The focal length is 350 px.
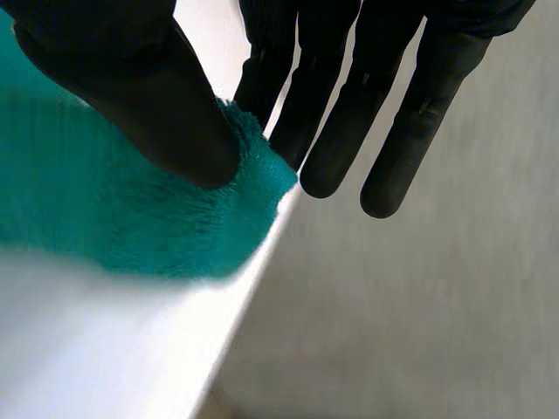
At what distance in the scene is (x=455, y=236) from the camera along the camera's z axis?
0.664m

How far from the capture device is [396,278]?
0.744 meters

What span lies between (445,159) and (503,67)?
16.1 centimetres

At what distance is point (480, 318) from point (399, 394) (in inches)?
13.22

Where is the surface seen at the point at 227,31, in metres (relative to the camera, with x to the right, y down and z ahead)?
(-0.075, -0.267, 0.523)

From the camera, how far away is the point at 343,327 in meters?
0.854

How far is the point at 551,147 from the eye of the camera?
1.801ft

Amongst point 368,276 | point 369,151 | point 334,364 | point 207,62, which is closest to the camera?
point 207,62

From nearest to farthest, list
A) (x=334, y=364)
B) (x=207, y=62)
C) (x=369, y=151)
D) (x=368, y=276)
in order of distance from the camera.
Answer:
(x=207, y=62) → (x=369, y=151) → (x=368, y=276) → (x=334, y=364)

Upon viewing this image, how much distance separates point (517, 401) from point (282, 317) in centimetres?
59.1

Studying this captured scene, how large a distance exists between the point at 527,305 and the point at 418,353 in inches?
10.45

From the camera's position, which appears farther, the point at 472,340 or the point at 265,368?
the point at 265,368

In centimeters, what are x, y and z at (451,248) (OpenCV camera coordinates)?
(34.6, 8.3, 67.8)

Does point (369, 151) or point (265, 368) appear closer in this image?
point (369, 151)

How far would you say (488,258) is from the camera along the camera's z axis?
26.23 inches

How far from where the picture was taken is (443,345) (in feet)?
2.610

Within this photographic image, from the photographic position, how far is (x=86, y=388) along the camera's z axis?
0.634ft

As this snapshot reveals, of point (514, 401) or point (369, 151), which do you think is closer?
point (369, 151)

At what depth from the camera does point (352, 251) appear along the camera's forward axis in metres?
0.744

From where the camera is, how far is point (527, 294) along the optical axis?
68.0cm

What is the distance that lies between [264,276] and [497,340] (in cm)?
54.0

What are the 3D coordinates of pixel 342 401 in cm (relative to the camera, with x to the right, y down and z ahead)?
(19.3, 56.8, 99.3)

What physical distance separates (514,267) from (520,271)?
1.2 cm
